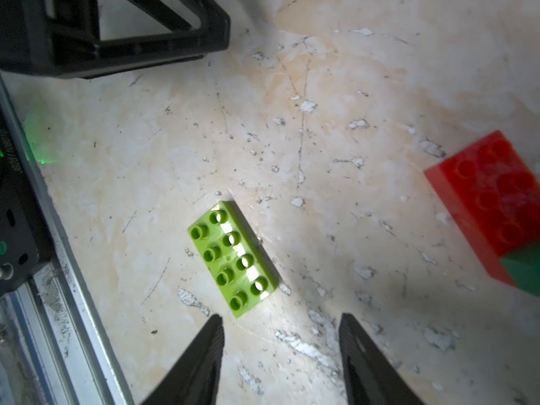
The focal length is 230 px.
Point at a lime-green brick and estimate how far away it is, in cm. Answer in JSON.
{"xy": [233, 260], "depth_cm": 14.0}
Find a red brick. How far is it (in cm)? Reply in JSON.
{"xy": [497, 203], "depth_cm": 10.5}
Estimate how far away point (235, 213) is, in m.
0.152
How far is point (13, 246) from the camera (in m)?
0.177
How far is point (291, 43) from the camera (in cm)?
15.2
